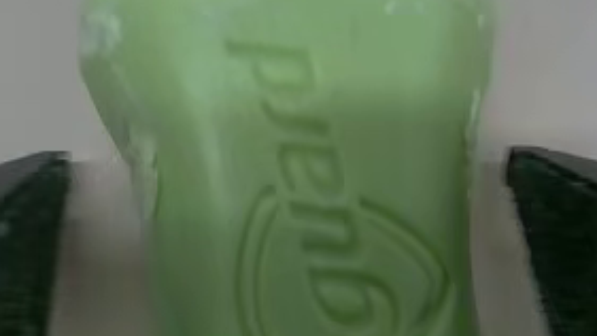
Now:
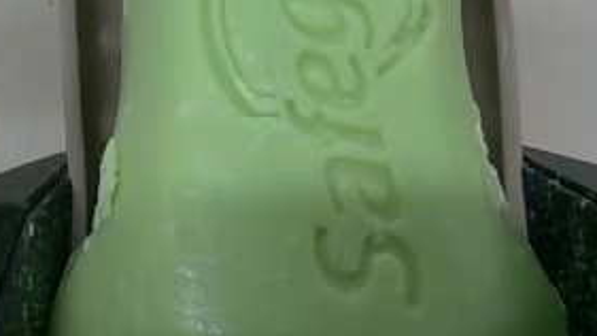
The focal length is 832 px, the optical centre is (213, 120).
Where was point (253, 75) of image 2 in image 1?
moved
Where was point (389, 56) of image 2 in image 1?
moved
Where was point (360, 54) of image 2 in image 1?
moved
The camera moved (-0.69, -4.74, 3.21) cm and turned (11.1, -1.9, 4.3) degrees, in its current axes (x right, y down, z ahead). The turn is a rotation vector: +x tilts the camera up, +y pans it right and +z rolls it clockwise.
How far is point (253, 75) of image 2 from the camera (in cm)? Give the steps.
In image 1: it moved, so can't triangulate
Estimated depth ≈ 7.7 cm
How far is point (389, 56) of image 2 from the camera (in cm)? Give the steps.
In image 1: it moved, so can't triangulate
Estimated depth ≈ 7.9 cm
